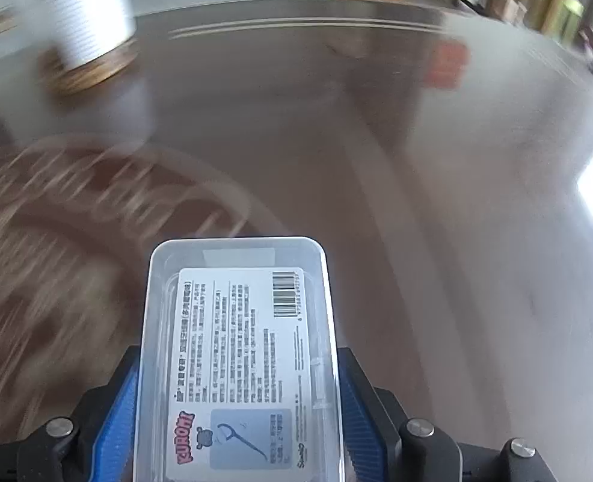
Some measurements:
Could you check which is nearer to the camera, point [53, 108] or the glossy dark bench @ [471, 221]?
the glossy dark bench @ [471, 221]
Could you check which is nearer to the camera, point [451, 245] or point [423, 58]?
point [451, 245]
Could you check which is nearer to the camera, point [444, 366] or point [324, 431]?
point [324, 431]
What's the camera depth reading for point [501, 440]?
4.7in
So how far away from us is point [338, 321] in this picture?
5.7in
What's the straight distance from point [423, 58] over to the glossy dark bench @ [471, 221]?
6.7in
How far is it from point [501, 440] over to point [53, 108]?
12.9in
